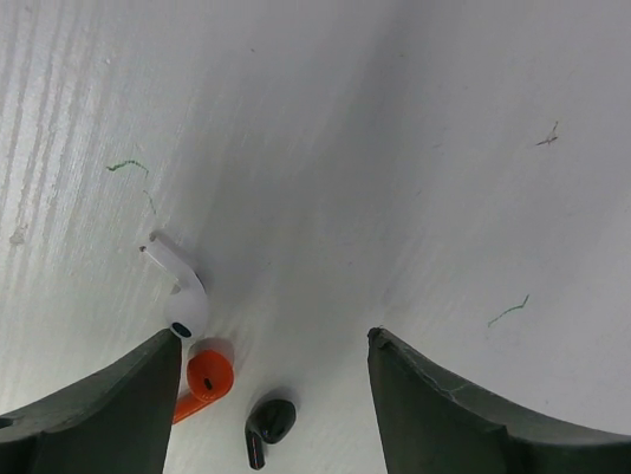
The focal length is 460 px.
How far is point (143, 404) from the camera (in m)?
0.107
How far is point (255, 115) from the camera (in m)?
0.126
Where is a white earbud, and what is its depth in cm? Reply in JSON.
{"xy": [187, 310], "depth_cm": 14.8}
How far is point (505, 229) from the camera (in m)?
0.149
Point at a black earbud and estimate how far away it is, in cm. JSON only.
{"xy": [268, 424], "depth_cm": 16.0}
